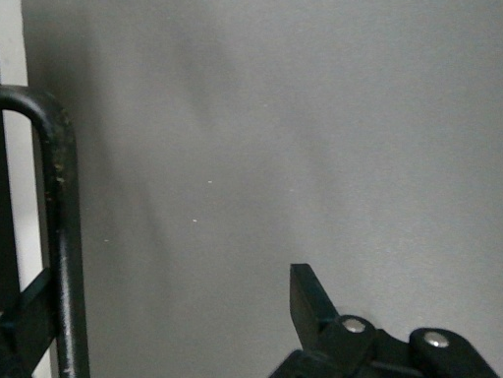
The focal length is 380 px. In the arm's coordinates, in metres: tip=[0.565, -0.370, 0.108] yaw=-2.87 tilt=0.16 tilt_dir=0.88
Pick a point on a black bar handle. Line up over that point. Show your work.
Black bar handle: at (59, 220)
Going straight down, the gripper lands at: (212, 200)
Error right in the image ≈ -0.034 m
Error up in the image ≈ 0.044 m (measured parallel to the ground, though from here the point appears below the landing spot)
Image right, in the arm's axes = (cos(yaw), sin(yaw)) = (cos(-2.87), sin(-2.87)) = (-0.963, -0.268)
Image up, in the arm's axes = (-sin(yaw), cos(yaw)) = (0.268, -0.963)
Move = error right * image right + error up * image up = -0.034 * (-0.963, -0.268) + 0.044 * (0.268, -0.963) = (0.045, -0.033) m
Target = tip + move = (0.565, -0.370) + (0.045, -0.033) = (0.610, -0.403) m
Length of the move = sqrt(0.045^2 + (-0.033)^2) = 0.056 m
Lined up to begin with (within 0.02 m)? 0.056 >= 0.02, so no
